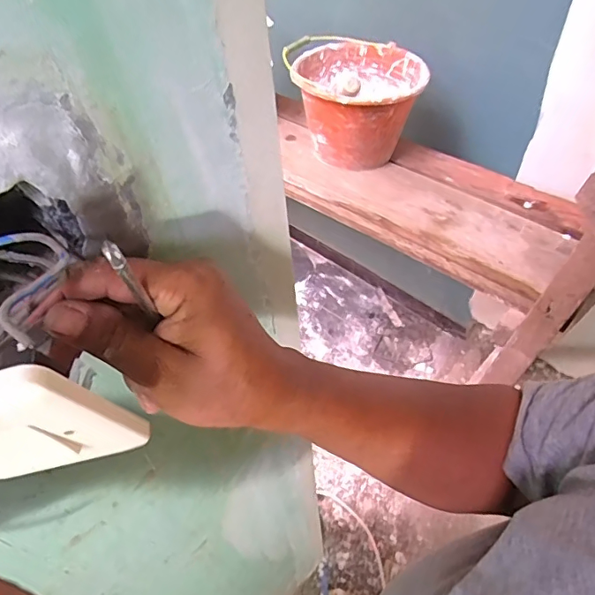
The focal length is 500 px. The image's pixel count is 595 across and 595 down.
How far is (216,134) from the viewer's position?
272 mm

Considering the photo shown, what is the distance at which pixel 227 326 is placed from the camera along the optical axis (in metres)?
0.252

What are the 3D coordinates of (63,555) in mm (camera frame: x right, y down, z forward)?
(-184, 203, 380)

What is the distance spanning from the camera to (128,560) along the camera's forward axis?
0.463 metres

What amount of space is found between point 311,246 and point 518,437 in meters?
1.857

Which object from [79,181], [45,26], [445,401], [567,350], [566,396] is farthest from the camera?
[567,350]

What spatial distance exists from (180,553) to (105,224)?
448mm

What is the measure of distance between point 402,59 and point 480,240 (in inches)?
17.91

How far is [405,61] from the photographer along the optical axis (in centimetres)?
111.3

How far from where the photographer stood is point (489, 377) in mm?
978

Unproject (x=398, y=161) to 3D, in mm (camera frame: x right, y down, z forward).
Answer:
(235, -319, 1174)

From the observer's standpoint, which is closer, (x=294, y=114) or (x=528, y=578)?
(x=528, y=578)

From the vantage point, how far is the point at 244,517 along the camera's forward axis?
0.680 metres

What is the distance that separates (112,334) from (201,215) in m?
0.092

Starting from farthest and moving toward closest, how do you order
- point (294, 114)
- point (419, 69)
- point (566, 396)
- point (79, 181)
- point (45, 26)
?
point (294, 114), point (419, 69), point (566, 396), point (79, 181), point (45, 26)

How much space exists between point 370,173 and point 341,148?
0.089 m

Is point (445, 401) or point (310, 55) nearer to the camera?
point (445, 401)

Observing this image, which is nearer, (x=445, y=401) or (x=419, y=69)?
(x=445, y=401)

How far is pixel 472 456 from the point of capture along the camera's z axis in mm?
359

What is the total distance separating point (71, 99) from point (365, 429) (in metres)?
0.243

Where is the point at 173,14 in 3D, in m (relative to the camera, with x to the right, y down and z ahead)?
(-0.055, -0.124, 0.216)

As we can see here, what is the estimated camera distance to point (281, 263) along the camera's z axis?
0.386 metres

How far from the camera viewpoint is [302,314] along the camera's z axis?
1.992 metres
